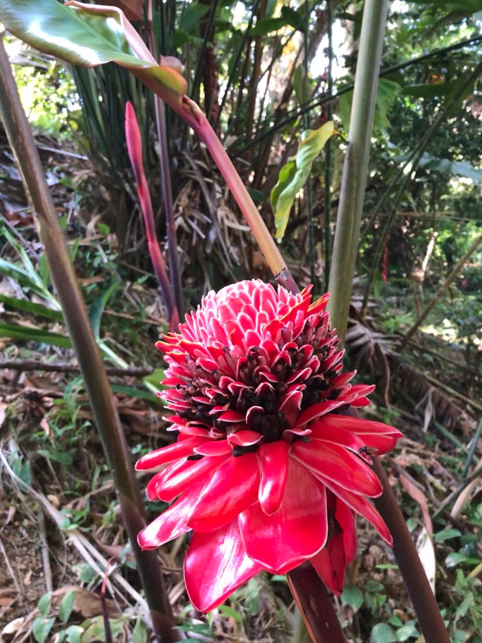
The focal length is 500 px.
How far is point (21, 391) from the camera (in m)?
0.794
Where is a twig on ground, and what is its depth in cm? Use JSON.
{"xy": [45, 552], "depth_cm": 64.4}
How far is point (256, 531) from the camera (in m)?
0.267
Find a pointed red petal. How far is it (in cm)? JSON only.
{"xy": [288, 524], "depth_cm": 26.7}
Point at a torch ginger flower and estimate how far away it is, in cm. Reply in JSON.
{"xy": [262, 442], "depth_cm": 30.2}
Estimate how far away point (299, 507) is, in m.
0.274
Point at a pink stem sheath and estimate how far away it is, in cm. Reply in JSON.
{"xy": [148, 213], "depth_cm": 53.3}
